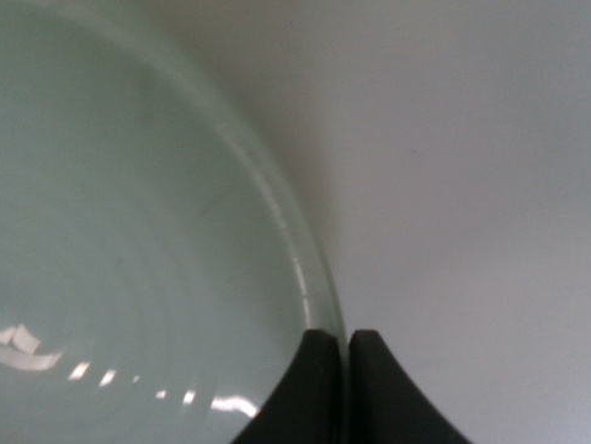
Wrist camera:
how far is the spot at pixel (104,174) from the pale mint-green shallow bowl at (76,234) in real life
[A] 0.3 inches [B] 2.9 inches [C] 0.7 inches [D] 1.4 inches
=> C
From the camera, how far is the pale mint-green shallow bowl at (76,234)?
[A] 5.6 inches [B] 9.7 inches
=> A
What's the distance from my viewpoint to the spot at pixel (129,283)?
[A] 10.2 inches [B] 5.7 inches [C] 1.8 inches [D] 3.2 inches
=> B
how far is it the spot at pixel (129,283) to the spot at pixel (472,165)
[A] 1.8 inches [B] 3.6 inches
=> B
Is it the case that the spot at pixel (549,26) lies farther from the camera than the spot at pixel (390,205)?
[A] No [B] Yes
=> A
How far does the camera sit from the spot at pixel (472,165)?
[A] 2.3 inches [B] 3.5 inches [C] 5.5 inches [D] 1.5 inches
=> C
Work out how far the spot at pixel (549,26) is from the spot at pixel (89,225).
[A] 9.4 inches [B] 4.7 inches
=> B
